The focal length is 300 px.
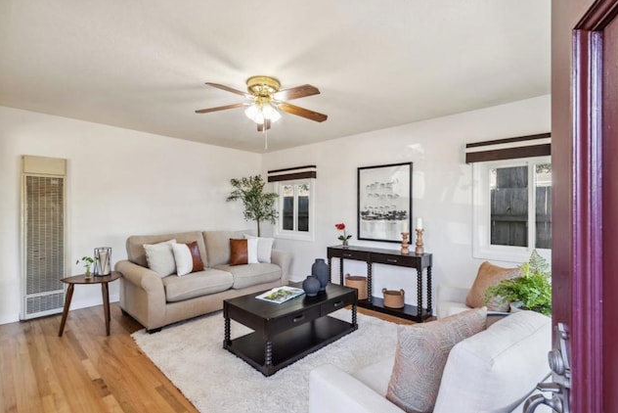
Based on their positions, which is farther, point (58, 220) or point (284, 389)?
point (58, 220)

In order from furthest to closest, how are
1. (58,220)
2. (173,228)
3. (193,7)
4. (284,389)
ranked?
(173,228)
(58,220)
(284,389)
(193,7)

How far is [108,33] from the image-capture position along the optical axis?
1.95 meters

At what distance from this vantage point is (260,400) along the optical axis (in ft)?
6.66

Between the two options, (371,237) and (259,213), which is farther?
(259,213)

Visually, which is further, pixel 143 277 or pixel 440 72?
pixel 143 277

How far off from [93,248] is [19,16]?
2942mm

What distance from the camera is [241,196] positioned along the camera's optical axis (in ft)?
18.3

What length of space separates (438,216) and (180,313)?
10.4ft

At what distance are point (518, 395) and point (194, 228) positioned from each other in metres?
4.77

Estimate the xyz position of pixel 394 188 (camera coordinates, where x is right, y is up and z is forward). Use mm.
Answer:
(1157, 244, 4082)

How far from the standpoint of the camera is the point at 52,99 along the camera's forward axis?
3.08 metres

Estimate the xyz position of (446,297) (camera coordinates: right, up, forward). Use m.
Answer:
(1.27, -0.84, 2.79)

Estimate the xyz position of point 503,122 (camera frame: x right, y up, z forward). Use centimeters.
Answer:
(207, 89, 322)

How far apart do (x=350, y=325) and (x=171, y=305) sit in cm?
190

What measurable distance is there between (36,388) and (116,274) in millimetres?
1300

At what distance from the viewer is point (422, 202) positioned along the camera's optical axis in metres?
3.83

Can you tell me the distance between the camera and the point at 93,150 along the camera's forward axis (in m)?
3.95

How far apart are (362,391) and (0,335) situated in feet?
12.4

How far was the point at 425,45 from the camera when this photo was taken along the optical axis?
2076 millimetres

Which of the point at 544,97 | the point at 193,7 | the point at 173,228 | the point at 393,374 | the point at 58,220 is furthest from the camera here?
the point at 173,228

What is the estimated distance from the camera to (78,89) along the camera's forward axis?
2.81m

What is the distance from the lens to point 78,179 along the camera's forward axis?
3836mm
